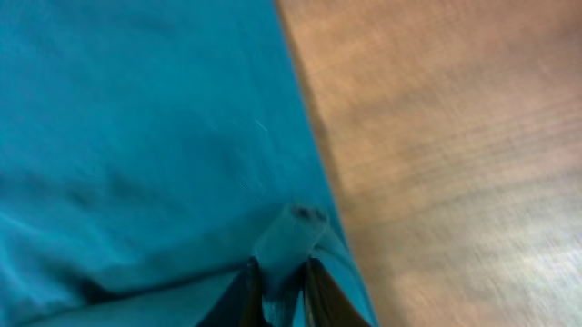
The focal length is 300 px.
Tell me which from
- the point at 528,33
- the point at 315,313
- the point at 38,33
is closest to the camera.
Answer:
the point at 315,313

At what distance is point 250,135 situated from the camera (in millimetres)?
138

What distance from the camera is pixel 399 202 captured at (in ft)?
0.429

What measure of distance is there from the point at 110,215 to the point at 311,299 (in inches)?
5.46

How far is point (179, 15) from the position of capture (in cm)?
13.7

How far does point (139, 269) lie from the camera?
0.162 meters

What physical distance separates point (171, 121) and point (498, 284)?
0.167 m

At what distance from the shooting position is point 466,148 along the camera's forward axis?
123mm

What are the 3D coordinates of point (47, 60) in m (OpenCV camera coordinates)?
(-0.127, -0.054, 0.154)

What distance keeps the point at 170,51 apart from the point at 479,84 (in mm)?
137

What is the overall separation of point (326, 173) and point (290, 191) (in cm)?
1.8

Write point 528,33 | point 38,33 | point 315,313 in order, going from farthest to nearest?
point 38,33, point 528,33, point 315,313

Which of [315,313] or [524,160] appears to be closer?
[315,313]

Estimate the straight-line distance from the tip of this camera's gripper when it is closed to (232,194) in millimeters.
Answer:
60

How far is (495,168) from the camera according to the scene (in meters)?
0.121

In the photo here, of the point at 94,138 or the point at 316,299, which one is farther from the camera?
the point at 94,138

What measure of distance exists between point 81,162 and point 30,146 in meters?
0.034

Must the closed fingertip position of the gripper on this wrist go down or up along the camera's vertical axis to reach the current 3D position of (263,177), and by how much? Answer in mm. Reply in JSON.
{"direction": "up", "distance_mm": 28}

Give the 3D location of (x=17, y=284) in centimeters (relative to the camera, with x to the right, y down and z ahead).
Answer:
(-16.7, 7.5, 18.1)

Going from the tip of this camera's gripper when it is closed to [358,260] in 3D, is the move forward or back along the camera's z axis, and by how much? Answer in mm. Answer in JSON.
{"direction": "forward", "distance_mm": 43}

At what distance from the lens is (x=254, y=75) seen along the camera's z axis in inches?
5.26

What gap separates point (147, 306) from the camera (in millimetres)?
162

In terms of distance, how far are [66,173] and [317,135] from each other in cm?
14.2

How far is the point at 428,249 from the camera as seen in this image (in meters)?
0.130

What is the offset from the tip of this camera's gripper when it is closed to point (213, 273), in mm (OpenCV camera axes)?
(-39, 23, 58)

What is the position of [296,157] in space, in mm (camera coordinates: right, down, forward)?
(4, -2, 135)

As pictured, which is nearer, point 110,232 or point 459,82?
point 459,82
